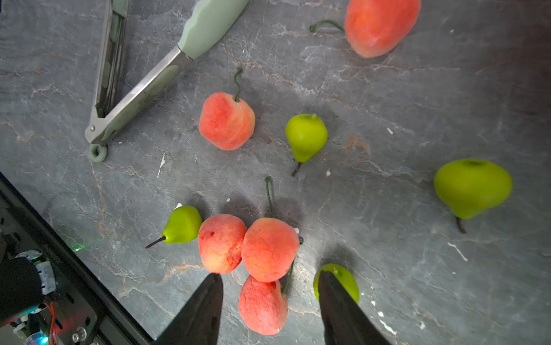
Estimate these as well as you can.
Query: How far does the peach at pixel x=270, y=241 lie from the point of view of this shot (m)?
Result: It's 0.133 m away.
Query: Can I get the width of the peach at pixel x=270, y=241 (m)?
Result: Probably around 0.037 m.
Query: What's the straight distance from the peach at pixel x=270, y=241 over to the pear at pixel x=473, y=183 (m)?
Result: About 0.125 m.
